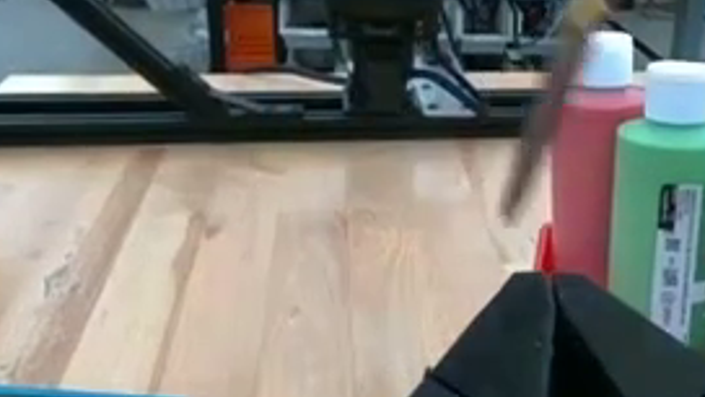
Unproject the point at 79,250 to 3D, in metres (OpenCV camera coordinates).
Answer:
(-0.167, 0.032, 0.548)

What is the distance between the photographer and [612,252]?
0.348 meters

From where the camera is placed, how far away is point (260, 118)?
0.701 meters

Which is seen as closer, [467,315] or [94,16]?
[467,315]

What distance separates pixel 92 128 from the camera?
69.9cm

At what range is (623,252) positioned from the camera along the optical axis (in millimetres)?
343

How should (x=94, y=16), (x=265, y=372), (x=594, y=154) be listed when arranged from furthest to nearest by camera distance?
1. (x=94, y=16)
2. (x=265, y=372)
3. (x=594, y=154)

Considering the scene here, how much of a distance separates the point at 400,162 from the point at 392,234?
12.0cm

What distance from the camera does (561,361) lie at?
0.086 meters

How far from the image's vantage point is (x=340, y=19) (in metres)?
0.680

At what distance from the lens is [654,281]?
336mm

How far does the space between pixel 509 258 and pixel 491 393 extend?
461mm

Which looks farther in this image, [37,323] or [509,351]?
[37,323]

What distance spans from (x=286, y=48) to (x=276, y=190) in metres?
1.906

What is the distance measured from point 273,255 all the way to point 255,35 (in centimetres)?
218.3

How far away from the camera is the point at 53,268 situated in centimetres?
52.6

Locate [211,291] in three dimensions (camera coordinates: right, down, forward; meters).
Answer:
(-0.079, 0.053, 0.500)

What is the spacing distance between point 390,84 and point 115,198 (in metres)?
0.236

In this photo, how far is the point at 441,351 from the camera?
43.9 centimetres

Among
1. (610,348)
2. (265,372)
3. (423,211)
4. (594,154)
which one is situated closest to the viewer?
(610,348)

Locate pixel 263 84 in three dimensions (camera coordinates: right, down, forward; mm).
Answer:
(-80, -107, 793)

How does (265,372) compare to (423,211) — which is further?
(423,211)

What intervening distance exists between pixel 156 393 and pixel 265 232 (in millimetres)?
166
